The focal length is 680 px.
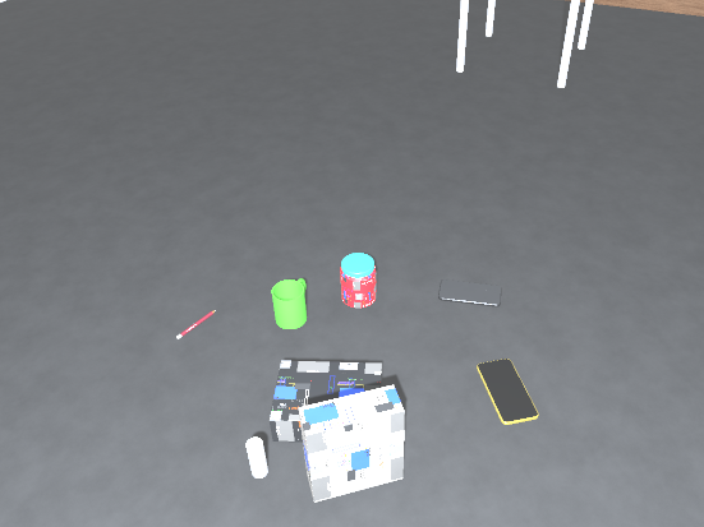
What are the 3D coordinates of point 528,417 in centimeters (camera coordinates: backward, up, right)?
(-131.1, -29.8, 34.0)

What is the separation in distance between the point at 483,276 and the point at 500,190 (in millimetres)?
384

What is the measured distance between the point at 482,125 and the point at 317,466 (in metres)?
1.434

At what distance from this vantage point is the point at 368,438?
112.5cm

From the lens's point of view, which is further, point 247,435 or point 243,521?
point 247,435

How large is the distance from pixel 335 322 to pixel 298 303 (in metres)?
0.106

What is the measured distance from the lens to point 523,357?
1.441 metres

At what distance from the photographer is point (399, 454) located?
1179 mm

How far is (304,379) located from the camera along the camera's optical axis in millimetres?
1331

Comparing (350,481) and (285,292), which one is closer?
(350,481)

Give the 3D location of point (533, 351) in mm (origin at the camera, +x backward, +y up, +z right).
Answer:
(-1454, -189, 389)

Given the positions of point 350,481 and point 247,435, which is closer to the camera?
point 350,481

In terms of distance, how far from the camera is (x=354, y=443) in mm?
1123

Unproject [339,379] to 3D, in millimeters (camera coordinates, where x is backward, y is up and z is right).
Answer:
(-1328, -226, -25)

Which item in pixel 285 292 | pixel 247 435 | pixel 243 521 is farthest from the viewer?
pixel 285 292

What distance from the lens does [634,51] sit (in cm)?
265.0

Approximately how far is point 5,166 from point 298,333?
1.220m

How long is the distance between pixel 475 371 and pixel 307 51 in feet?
5.826

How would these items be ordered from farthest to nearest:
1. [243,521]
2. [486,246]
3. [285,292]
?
[486,246] → [285,292] → [243,521]

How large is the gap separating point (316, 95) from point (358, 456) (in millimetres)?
1600

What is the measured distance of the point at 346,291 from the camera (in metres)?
1.549

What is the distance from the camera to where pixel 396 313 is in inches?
61.37

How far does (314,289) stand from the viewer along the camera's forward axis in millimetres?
1633
